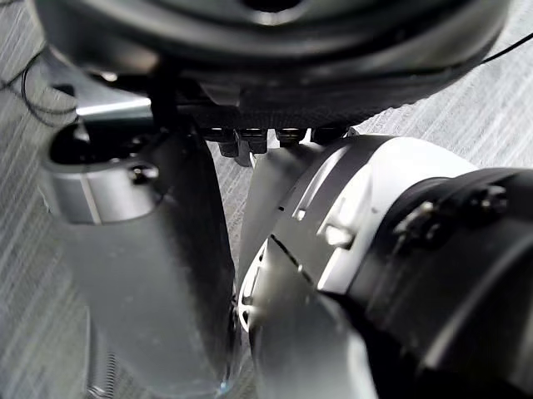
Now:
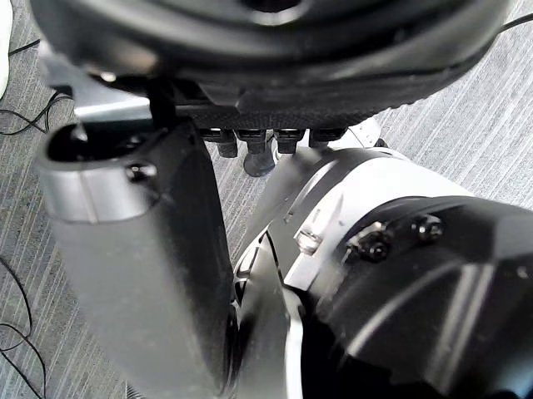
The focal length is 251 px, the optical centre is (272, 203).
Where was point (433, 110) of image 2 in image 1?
[426, 112]
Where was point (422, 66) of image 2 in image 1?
on the gripper
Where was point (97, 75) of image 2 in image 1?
on the gripper
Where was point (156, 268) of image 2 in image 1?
moved
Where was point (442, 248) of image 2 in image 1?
on the gripper
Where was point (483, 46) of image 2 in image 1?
on the gripper
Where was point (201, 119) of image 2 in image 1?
on the gripper
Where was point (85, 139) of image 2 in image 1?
on the gripper
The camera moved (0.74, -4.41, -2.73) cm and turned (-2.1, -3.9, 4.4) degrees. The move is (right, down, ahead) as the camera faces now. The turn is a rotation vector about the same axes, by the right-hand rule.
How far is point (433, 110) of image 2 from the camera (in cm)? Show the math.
Same point in image 1: (426, 112)
Lens distortion: small
Corrected for the turn = (426, 112) rotated by (2.1, 3.9, -4.4) degrees = (445, 84)
Shift in y = 84 − 110 = -26 px
Pixels from centre = 84 − 203 = -119 px
Depth = (focal length × move down − pixels from centre × move ahead) ÷ shift = (251 × (-4.41) − (-119) × (-2.73)) ÷ (-26) = (-1106.91 − 324.87) ÷ (-26) = -1431.78 ÷ (-26) = 55.1 cm
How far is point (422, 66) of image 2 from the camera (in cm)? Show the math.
Same point in image 1: it moves with the camera, so can't triangulate
Estimated depth ≈ 4.7 cm
